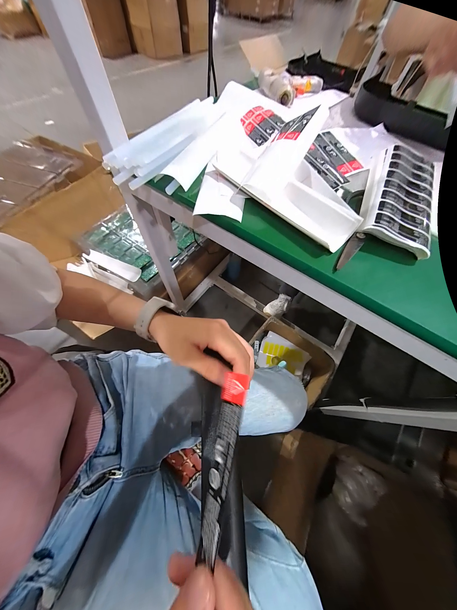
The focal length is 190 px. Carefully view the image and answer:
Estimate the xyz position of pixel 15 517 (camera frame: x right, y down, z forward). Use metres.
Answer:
(-0.175, 0.174, 0.158)

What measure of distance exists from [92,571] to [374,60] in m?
2.105

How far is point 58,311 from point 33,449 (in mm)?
188

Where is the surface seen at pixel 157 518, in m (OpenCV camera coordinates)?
(-0.108, 0.324, 0.293)

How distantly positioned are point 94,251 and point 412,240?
3.229ft

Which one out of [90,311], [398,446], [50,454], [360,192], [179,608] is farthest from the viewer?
[398,446]

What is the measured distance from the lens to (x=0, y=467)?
15.6cm

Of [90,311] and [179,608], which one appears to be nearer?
[179,608]

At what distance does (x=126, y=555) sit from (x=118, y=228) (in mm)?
1096

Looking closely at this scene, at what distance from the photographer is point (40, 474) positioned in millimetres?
180

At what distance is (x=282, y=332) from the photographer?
88.0 cm

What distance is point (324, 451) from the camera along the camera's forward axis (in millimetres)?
549

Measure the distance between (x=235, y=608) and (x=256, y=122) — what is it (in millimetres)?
598

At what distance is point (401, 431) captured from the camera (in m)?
0.779

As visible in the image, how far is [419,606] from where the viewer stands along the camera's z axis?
0.481 meters

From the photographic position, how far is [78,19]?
9.74 inches

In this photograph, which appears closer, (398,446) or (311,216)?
(311,216)

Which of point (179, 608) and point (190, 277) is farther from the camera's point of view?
point (190, 277)

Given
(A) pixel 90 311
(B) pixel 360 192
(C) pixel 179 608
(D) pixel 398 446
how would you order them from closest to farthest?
(C) pixel 179 608 → (A) pixel 90 311 → (B) pixel 360 192 → (D) pixel 398 446

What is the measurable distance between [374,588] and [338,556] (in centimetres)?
9.6

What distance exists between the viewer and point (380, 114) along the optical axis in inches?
16.02

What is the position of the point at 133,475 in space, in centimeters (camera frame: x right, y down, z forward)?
(-14.6, 26.3, 29.7)

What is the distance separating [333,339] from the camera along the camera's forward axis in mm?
1009
